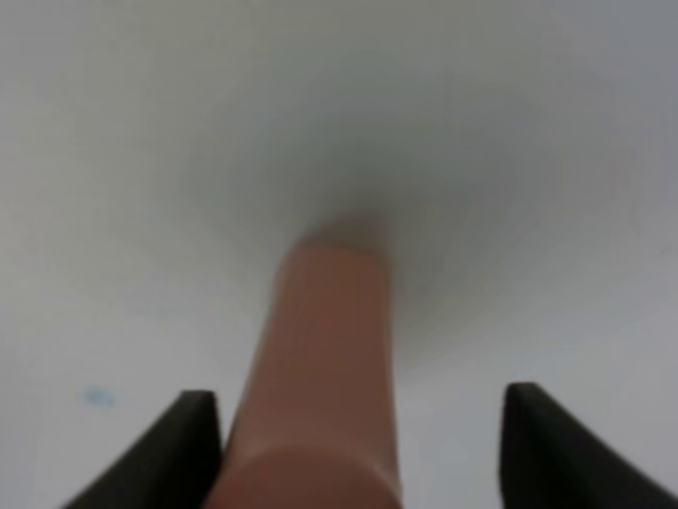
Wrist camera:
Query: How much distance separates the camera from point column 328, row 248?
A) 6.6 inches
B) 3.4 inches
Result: A
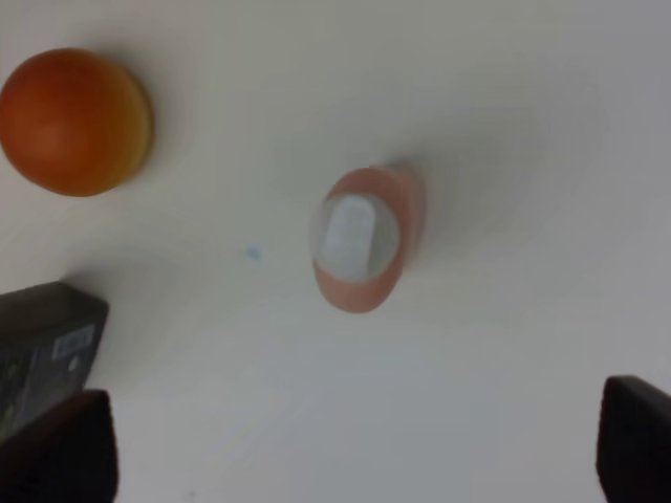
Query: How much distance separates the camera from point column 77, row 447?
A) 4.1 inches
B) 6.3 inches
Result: A
